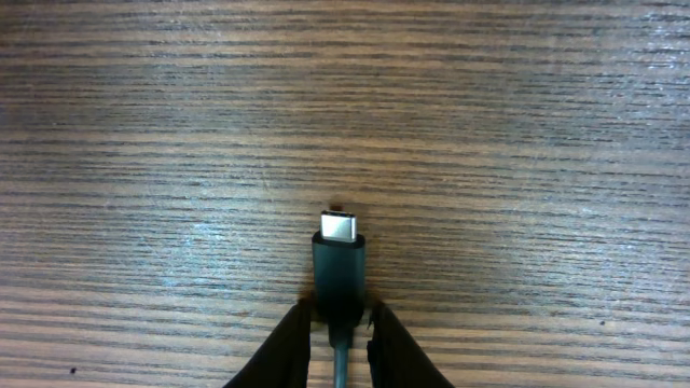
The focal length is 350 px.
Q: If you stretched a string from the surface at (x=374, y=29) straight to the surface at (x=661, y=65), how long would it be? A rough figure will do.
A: about 5 centimetres
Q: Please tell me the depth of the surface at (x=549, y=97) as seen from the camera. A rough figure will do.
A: about 7 centimetres
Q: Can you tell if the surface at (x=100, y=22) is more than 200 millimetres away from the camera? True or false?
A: false
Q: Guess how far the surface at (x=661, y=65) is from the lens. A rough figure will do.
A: about 6 centimetres
